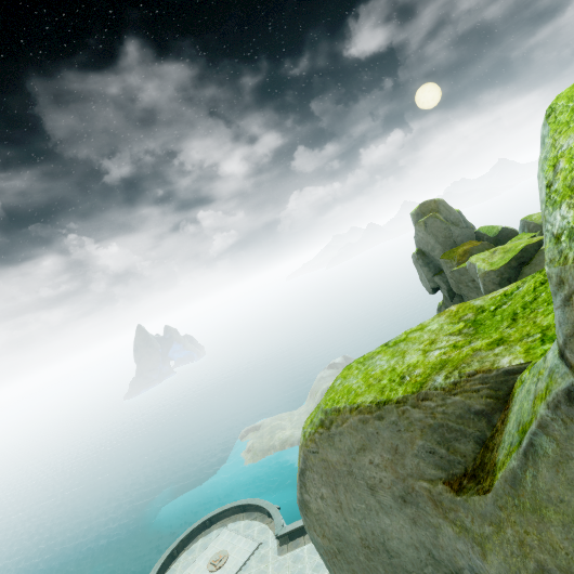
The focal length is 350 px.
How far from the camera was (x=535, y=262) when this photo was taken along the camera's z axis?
1561cm

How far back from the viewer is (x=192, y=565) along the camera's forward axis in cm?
3082

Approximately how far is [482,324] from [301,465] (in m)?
1.69

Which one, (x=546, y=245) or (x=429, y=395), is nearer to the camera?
(x=546, y=245)

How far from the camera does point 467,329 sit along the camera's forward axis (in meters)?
2.43

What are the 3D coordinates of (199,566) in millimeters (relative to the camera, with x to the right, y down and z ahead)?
(-7530, 24009, 30319)

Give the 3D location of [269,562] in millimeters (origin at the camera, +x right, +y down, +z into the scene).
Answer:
(-1442, 21549, 27792)

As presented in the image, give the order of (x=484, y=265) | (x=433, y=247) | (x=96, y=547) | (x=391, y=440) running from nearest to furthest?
(x=391, y=440) → (x=484, y=265) → (x=433, y=247) → (x=96, y=547)

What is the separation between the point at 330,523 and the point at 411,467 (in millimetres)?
993

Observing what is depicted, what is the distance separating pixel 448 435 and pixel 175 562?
40468 mm

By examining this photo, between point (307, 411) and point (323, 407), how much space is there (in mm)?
77304

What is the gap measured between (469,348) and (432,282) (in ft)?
78.3

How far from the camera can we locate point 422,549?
6.98 ft

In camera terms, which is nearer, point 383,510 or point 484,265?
point 383,510

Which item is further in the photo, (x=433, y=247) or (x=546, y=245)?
(x=433, y=247)

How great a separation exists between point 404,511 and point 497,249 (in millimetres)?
18480

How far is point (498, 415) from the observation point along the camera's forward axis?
1.74 metres

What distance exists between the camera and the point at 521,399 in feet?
5.20

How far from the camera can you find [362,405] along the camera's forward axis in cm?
229

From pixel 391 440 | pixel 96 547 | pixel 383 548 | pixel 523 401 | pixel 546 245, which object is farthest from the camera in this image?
pixel 96 547

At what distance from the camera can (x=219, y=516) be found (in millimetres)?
35437

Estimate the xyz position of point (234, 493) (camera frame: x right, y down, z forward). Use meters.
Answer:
(-9.37, 36.42, 62.19)

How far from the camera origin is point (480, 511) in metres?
1.67
